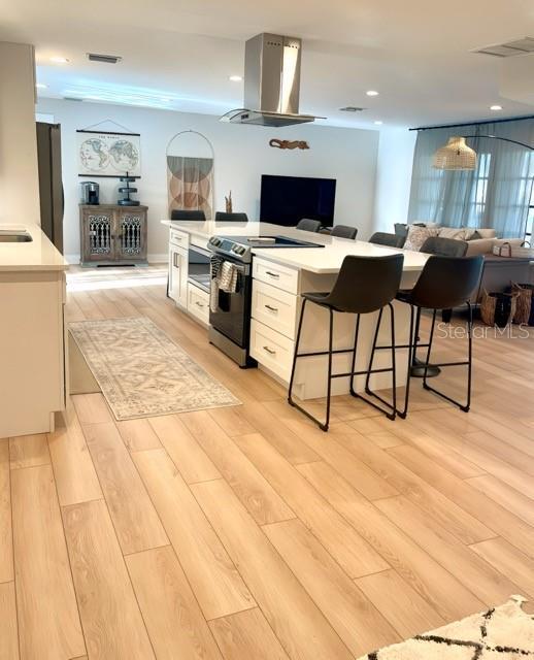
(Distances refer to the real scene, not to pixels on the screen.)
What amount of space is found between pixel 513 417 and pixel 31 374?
2803 mm

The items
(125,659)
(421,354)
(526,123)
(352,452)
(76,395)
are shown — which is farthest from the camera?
(526,123)

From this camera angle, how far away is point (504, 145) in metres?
8.09

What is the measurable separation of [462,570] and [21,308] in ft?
7.39

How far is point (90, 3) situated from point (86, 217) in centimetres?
486

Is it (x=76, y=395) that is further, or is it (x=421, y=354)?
(x=421, y=354)

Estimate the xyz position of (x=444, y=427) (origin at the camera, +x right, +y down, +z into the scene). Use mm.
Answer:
(1032, 565, 3373)

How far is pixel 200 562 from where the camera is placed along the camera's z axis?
2059 millimetres

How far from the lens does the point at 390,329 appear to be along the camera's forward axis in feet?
12.5

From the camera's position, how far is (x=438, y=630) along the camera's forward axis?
178cm

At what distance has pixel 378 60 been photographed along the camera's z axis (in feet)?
16.2

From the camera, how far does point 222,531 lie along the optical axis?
2252mm

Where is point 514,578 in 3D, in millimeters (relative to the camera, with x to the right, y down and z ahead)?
(881, 881, 2066)

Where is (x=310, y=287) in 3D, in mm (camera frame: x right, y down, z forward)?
(264, -258, 3508)

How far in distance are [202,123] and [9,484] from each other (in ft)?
25.8

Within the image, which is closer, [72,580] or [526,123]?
[72,580]

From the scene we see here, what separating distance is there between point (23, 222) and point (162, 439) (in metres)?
3.20

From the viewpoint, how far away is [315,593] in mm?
1931

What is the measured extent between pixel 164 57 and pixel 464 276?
3558 millimetres

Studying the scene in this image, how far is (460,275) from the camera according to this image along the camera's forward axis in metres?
3.39

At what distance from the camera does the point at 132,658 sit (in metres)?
1.62

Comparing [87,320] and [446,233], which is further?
[446,233]

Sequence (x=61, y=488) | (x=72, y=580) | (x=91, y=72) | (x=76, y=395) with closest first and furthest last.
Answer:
1. (x=72, y=580)
2. (x=61, y=488)
3. (x=76, y=395)
4. (x=91, y=72)
